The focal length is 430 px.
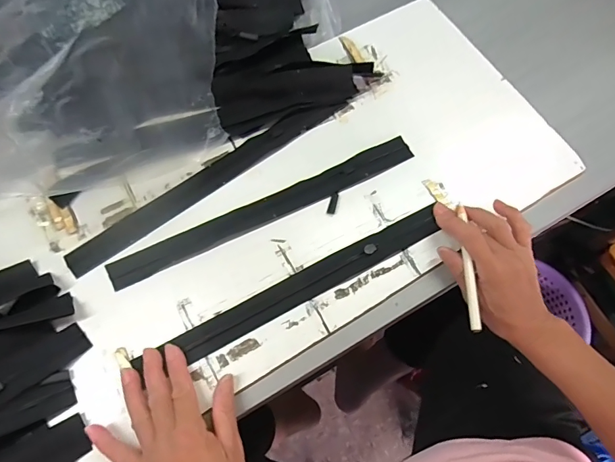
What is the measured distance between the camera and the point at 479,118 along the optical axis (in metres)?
0.555

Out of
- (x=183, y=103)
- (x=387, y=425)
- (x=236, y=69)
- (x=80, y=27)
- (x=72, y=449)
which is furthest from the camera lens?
(x=387, y=425)

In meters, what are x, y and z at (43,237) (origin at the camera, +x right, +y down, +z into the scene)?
(-0.272, 0.007, 0.450)

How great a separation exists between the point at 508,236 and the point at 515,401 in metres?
0.210

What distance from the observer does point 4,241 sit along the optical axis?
0.448 metres

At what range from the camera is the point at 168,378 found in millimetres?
391

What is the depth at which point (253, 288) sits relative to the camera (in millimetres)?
437

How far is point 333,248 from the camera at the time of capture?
450 millimetres

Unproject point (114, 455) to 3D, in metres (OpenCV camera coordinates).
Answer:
(-0.163, 0.191, 0.366)

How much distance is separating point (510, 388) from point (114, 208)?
49.7 centimetres

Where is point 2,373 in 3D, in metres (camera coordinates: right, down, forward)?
(-0.265, 0.124, 0.379)

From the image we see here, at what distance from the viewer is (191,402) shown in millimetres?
378

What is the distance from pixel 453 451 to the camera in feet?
1.360

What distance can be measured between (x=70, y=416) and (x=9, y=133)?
247mm

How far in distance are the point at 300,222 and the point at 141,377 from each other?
0.701ft

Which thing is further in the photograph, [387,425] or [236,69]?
[387,425]

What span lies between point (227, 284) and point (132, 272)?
9.7 cm

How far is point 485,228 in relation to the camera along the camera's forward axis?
43.4 centimetres

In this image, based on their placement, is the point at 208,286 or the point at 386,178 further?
the point at 386,178

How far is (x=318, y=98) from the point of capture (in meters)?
0.507

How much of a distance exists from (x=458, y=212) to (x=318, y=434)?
801 millimetres

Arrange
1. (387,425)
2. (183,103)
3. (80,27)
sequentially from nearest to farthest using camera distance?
1. (80,27)
2. (183,103)
3. (387,425)

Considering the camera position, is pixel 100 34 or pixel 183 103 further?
pixel 183 103
